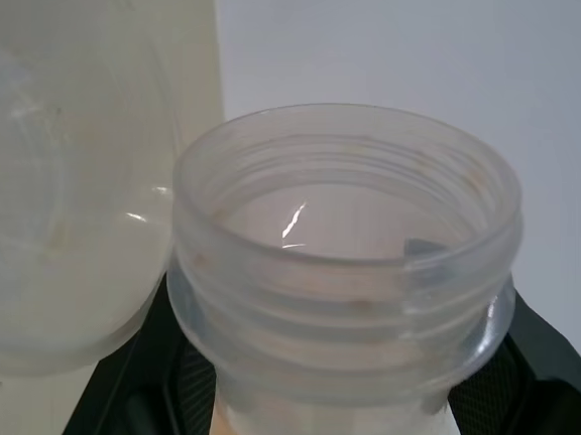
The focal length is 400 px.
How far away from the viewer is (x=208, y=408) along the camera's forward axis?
7.4 cm

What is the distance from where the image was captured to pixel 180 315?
6.8cm

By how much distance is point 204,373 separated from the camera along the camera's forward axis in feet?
0.22

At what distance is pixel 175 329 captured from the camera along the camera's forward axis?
0.211 feet

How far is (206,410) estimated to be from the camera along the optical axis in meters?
0.07
